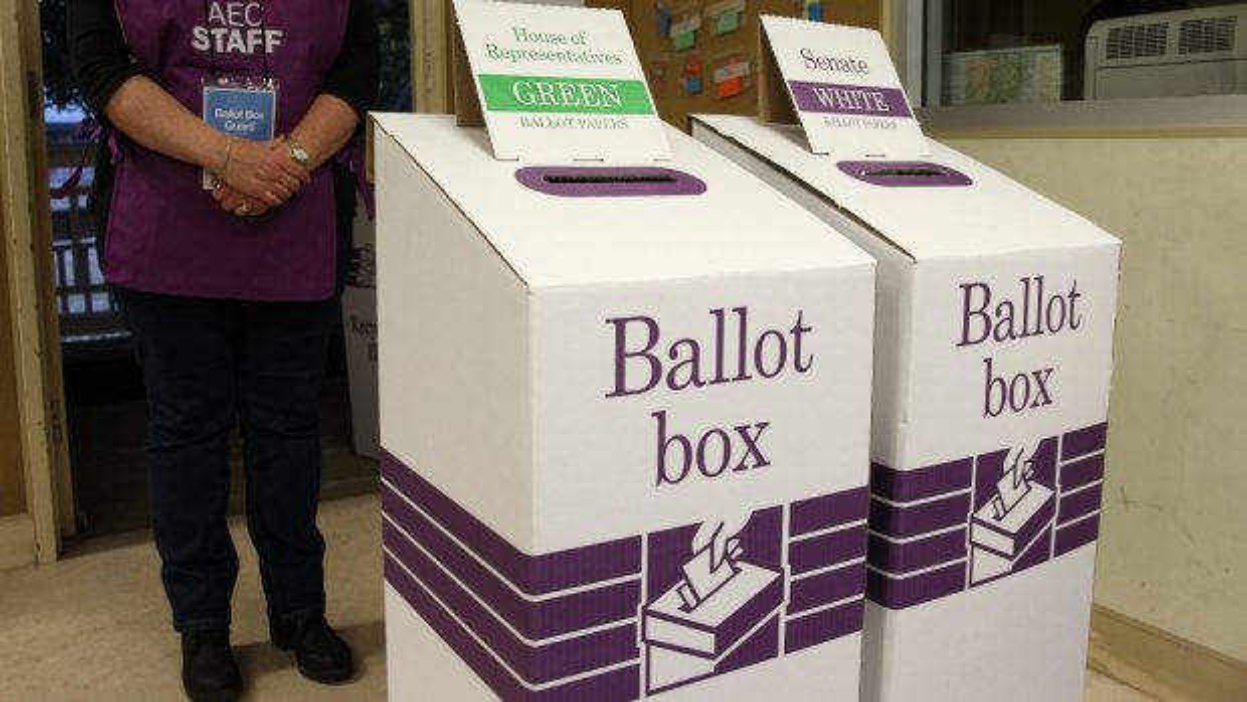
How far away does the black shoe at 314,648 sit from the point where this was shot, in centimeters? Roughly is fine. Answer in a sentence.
The distance from the camera to the black shoe at 314,648 is 251 centimeters.

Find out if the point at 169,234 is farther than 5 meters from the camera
No

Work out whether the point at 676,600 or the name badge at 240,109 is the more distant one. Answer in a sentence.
Measured from the camera, the farther of the point at 676,600 and the name badge at 240,109 is the name badge at 240,109.

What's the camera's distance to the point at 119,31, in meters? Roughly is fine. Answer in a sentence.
In camera coordinates, the point at 119,31 has a depth of 2.23 meters.

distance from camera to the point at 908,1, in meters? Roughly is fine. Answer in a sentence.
The distance from the camera to the point at 908,1 is 2.83 meters.

